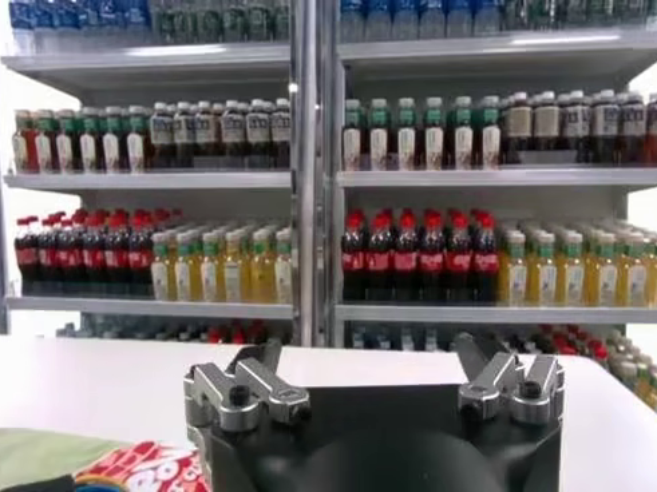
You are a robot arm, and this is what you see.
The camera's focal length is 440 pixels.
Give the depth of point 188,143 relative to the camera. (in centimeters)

128.7 cm.

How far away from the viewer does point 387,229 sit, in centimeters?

118.5 cm.

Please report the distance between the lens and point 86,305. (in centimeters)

130.9 cm.

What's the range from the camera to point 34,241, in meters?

1.350 m.

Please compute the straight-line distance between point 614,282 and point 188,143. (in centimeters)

120.4 cm.

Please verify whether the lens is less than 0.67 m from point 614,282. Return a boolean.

False

